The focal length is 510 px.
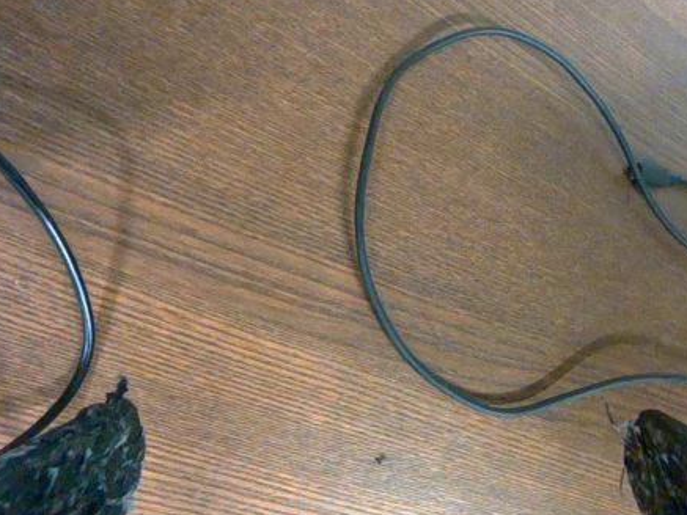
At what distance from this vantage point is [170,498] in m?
0.183

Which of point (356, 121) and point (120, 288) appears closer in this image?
point (120, 288)

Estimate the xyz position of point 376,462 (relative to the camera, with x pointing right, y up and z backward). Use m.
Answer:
(0.014, -0.084, -0.209)

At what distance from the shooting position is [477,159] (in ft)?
0.819

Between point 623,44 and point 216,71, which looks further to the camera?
point 623,44

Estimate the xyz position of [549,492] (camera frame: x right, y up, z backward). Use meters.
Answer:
(0.097, -0.111, -0.233)

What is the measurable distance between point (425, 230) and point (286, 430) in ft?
0.343

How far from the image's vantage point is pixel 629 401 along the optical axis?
25.8cm

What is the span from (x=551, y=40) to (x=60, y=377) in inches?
11.34

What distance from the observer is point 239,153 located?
0.211 metres

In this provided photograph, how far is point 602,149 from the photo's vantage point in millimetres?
281

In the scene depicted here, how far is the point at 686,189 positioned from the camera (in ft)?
0.987

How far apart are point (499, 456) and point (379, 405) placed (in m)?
0.065

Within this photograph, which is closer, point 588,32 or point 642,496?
point 642,496

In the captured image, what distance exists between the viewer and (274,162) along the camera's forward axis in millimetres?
215

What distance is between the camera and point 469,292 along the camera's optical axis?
236 millimetres

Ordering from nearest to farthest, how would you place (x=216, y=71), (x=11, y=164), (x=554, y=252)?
(x=11, y=164), (x=216, y=71), (x=554, y=252)

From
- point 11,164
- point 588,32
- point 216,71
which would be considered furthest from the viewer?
point 588,32

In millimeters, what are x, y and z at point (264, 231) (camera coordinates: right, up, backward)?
(-31, 10, -209)

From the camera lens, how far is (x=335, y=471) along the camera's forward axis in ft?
0.665

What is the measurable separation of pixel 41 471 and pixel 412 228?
0.590ft

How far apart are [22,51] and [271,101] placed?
88 millimetres

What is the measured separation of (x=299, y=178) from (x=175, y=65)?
65 mm
